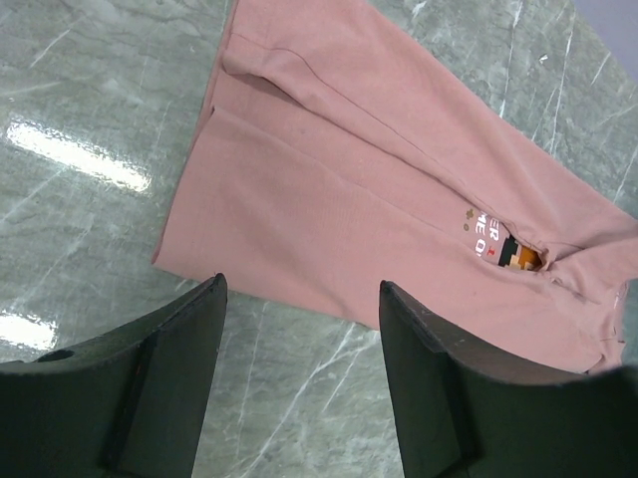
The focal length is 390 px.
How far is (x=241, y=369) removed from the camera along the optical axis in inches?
11.37

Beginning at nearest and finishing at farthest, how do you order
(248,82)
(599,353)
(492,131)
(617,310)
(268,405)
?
(248,82)
(268,405)
(492,131)
(599,353)
(617,310)

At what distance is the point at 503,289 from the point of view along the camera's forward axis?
0.417 metres

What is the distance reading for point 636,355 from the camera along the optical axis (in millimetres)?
601

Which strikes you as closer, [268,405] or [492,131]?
[268,405]

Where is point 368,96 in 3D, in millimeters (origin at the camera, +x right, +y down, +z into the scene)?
(42, -121, 324)

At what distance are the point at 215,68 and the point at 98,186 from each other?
11.0 cm

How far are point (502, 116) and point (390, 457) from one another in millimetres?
366

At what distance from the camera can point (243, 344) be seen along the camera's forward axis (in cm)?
28.8

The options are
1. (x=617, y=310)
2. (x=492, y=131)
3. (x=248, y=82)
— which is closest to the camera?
(x=248, y=82)

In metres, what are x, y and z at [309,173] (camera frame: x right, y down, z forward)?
(-0.006, -0.053, 0.304)

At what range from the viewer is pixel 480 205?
1.293ft

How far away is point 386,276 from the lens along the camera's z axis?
34.3 cm

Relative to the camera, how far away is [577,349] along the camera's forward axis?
492 mm

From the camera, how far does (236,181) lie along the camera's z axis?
27.5cm

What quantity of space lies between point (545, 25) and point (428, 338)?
0.500 meters

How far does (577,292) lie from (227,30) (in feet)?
1.641

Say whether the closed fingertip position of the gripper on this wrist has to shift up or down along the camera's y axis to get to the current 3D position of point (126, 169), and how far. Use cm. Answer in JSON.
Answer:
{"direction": "up", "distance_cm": 6.3}

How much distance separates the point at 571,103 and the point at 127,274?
526mm

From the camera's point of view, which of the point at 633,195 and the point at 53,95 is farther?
the point at 633,195

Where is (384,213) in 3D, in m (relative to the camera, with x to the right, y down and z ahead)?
(0.058, -0.024, 0.338)

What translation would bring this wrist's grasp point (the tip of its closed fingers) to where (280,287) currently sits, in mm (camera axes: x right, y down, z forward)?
(-22, 17, 148)

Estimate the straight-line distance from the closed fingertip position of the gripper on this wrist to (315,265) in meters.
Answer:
0.160

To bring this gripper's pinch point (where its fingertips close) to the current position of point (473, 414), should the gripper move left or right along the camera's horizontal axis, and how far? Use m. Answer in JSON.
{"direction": "right", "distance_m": 0.030}

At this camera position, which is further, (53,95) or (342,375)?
(342,375)

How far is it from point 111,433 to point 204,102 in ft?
0.774

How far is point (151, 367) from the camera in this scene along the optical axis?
8.4 centimetres
